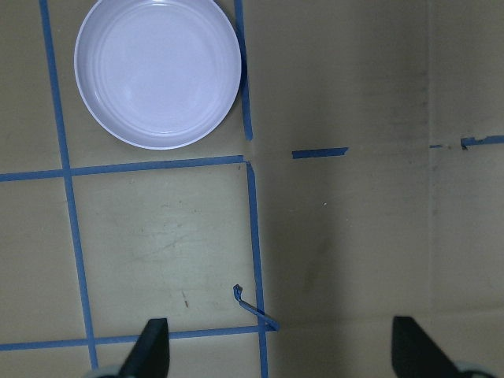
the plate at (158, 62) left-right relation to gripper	Left.
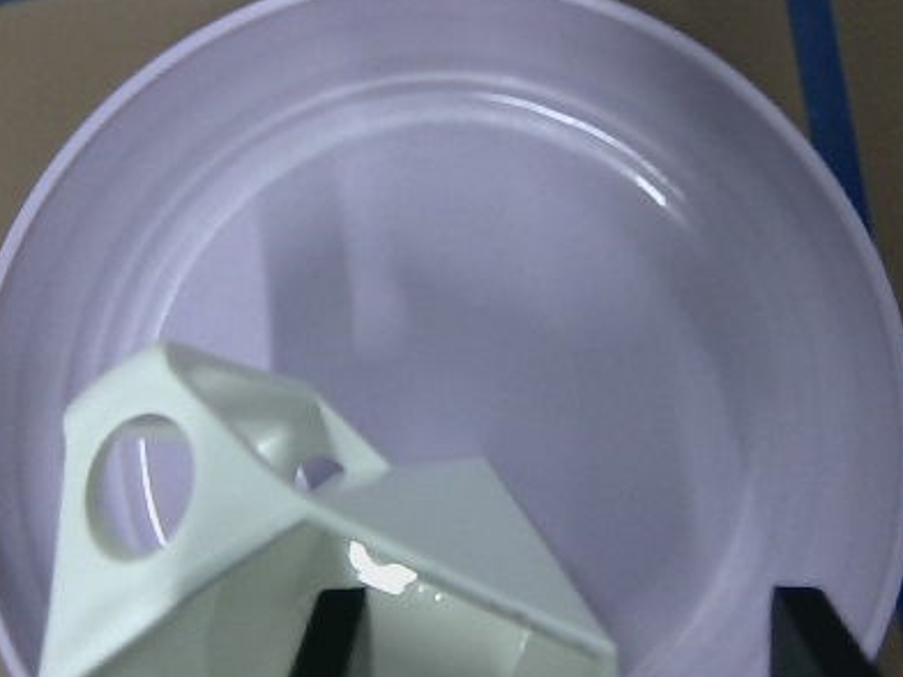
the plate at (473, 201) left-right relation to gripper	Left.
